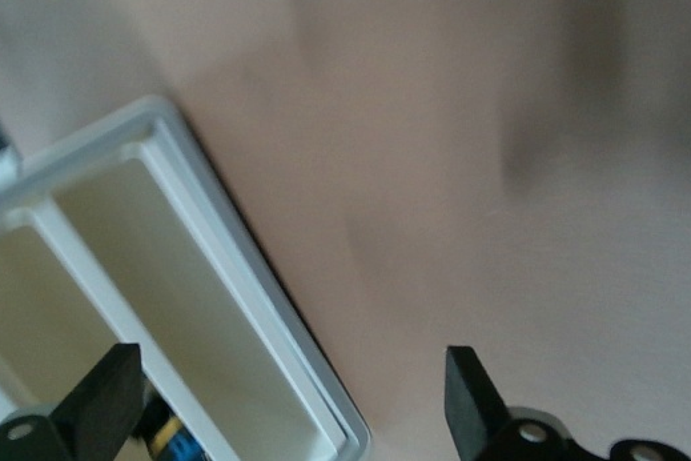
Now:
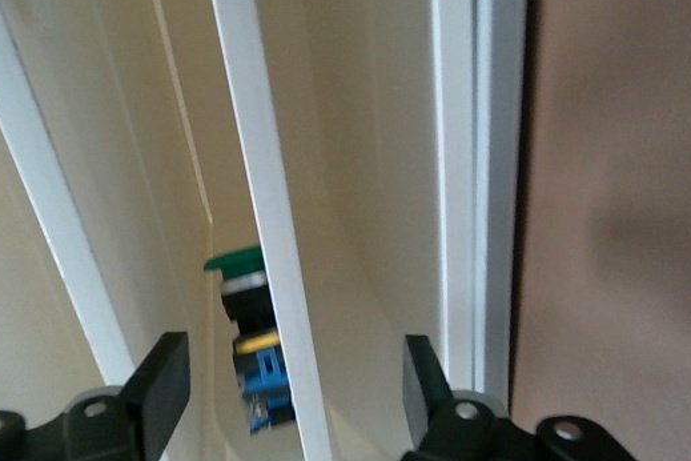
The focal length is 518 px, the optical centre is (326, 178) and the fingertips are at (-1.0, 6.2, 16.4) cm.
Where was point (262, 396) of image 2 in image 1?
out of view
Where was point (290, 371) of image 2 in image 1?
[198, 433]
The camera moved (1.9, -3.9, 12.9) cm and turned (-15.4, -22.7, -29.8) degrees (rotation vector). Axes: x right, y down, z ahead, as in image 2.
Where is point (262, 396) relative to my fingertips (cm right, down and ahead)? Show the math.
Match in image 1: out of view, so can't triangulate
Estimated depth ≈ 22.0 cm
Right of the camera = (x − centre x) × depth / focal length = (262 − 326) × 22.0 / 518 = -2.7 cm
Down from the camera = (y − centre y) × depth / focal length = (396 − 178) × 22.0 / 518 = 9.3 cm
Offset = (right, down, depth) − fingertips = (-2.7, 9.3, 22.0) − (-1.0, 6.2, 16.4) = (-1.7, 3.1, 5.6) cm
Between the fingers? no
